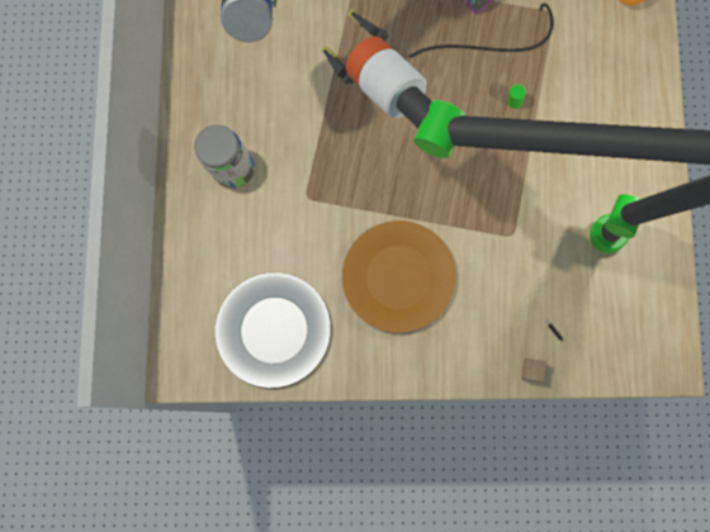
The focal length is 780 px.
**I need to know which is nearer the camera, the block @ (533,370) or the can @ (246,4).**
can

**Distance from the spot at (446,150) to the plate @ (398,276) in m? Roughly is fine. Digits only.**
0.5

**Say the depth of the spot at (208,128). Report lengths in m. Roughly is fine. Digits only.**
1.4

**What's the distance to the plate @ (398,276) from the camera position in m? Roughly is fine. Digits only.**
1.4

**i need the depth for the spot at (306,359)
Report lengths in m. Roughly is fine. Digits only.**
1.4

